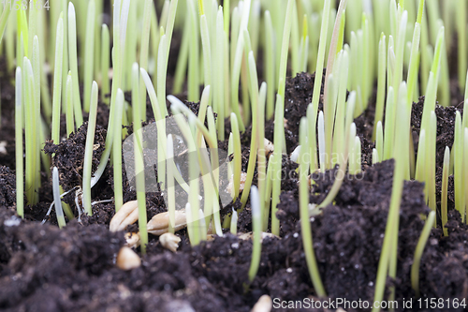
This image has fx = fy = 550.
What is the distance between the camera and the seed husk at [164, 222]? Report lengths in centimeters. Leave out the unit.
10.9

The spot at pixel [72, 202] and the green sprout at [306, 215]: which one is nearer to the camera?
green sprout at [306, 215]

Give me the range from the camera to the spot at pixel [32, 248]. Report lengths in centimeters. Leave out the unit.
8.8

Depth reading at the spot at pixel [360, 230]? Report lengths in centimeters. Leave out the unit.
9.2

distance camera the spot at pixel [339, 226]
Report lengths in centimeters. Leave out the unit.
9.2

